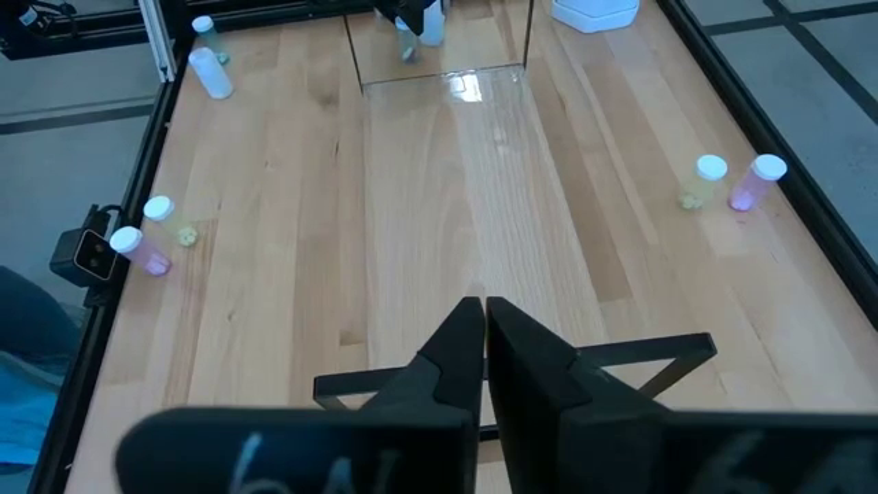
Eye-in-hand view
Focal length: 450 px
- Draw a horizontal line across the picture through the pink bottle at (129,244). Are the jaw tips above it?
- No.
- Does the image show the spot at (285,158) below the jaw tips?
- No.
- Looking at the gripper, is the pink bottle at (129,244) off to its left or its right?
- Easy: left.
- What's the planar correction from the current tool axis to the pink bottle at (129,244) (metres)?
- To line the gripper up with the pink bottle at (129,244) in its own frame, it should move 0.312 metres left and 0.097 metres down.
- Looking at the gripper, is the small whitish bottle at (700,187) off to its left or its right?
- Easy: right.
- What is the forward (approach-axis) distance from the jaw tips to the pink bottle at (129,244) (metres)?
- Approx. 0.303 metres.
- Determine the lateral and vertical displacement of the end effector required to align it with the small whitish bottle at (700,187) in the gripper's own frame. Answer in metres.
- Move the gripper 0.250 metres right and 0.047 metres down.
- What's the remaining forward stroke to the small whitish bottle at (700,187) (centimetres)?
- Estimated 33.7 centimetres.
